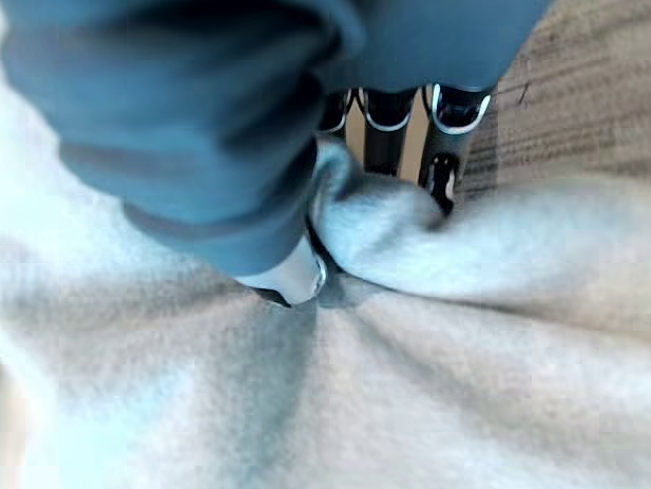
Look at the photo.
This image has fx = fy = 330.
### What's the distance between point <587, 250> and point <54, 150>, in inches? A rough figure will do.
7 in

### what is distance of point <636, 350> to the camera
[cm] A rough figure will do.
10 cm

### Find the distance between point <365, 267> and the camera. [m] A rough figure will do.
0.09 m

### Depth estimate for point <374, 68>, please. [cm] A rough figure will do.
7 cm

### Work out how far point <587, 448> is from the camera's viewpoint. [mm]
92 mm

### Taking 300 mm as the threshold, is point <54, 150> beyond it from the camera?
nope

